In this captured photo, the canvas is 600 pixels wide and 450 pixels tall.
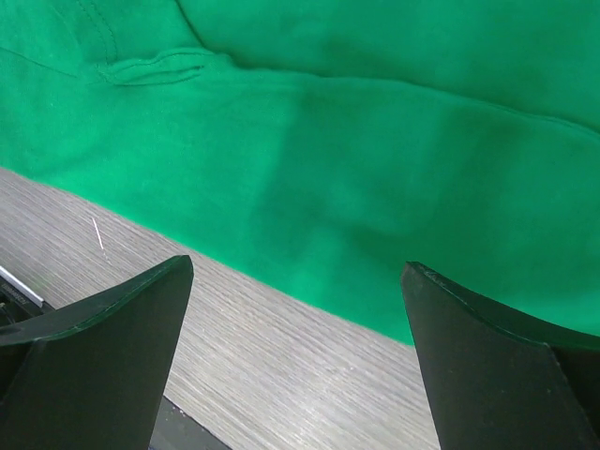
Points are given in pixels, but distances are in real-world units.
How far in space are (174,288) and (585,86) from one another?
16.3 cm

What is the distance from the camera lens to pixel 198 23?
18.0 centimetres

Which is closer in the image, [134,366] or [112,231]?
[134,366]

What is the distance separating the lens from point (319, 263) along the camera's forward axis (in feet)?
0.620

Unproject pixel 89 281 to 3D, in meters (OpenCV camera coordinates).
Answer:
(-0.166, 0.045, 0.285)

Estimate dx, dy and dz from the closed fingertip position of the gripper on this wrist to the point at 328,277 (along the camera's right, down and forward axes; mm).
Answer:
(17, 9, 40)

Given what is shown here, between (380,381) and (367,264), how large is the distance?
7.0 cm

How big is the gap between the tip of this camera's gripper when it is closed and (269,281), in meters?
0.061

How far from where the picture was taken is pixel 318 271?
0.191m

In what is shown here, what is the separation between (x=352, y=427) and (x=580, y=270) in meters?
0.149

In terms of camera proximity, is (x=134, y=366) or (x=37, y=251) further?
(x=37, y=251)

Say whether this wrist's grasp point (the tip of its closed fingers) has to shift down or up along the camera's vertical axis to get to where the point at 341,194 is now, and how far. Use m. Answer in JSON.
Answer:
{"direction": "up", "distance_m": 0.032}

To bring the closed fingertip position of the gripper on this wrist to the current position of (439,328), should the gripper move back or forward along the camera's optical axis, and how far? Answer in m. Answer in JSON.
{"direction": "back", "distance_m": 0.040}

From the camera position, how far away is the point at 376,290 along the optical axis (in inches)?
7.13

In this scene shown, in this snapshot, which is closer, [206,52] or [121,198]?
[206,52]

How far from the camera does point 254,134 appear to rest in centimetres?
18.2

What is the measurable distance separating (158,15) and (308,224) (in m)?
0.132

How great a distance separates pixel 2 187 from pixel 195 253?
0.654 ft

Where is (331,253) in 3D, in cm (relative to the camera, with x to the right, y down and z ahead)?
(1.5, 1.5, 18.4)

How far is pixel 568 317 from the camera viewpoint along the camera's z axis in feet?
0.497

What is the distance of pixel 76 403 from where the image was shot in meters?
0.075

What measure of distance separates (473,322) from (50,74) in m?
0.284

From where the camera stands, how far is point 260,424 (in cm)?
24.8

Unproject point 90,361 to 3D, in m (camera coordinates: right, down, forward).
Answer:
(-0.046, 0.030, 0.079)

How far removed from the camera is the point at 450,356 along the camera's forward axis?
10.1cm

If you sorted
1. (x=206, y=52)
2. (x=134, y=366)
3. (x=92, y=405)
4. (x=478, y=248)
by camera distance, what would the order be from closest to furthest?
(x=92, y=405)
(x=134, y=366)
(x=478, y=248)
(x=206, y=52)

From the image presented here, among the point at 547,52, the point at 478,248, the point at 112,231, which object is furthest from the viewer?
the point at 112,231
